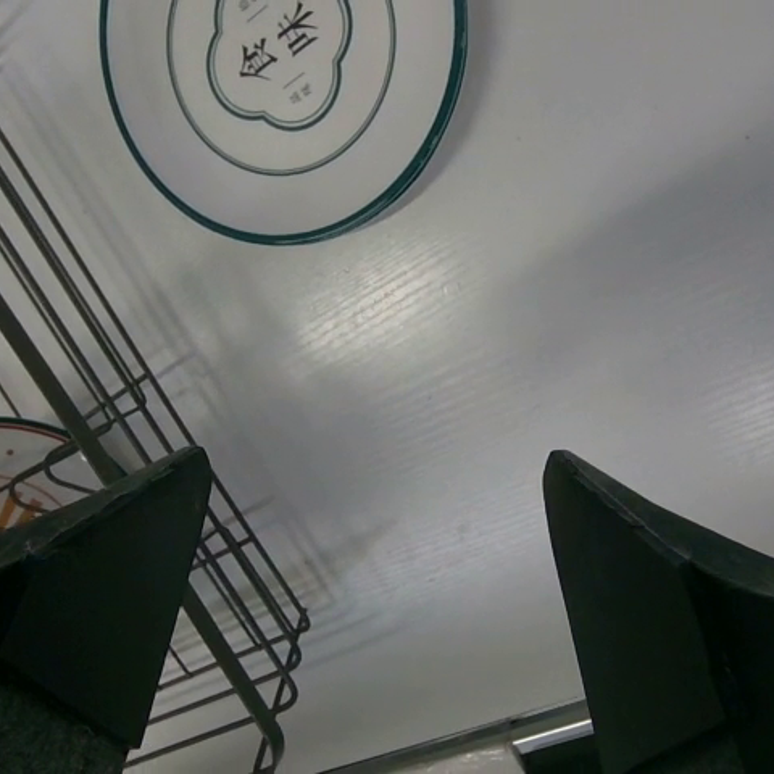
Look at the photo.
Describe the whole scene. A pale, shiny tabletop is seen from above, with a white plate that has a dark green rim and Chinese characters in its centre near the top. A dark wire rack stands on the left, with part of another round, patterned item visible behind its wires. Two dark gripper jaws reach in from the lower left and lower right.
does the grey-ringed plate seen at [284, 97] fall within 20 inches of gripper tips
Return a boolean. True
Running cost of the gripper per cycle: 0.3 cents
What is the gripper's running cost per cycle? The gripper costs 0.3 cents per cycle to run.
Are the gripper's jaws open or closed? Open
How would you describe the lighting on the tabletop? Dim, with soft glare and shadows
